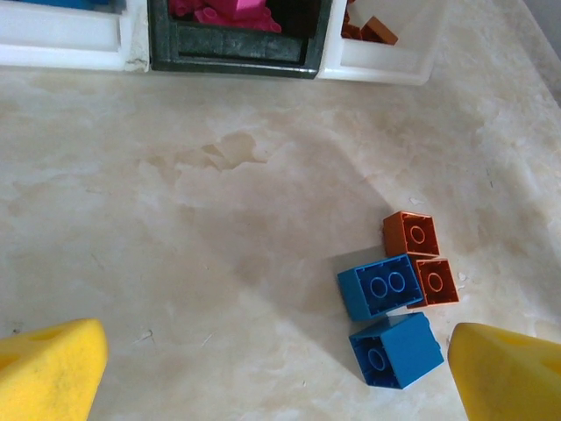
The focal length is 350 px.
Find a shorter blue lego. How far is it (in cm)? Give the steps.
Location: (396, 350)
Opposite edges: (360, 367), (432, 336)
Apparent size = sqrt((432 - 360)^2 + (367 - 336)^2) = 78 px
Physical size: about 4.8 cm
Distance from the camera = focal length * physical size / apparent size = 350 * 4.8 / 78 = 21.5 cm
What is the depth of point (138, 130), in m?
0.22
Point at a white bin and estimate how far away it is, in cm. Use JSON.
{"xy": [417, 21], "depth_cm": 30.7}
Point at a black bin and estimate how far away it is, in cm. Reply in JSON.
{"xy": [184, 46], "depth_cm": 20.7}
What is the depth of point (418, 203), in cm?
29.4
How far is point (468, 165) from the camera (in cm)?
34.2
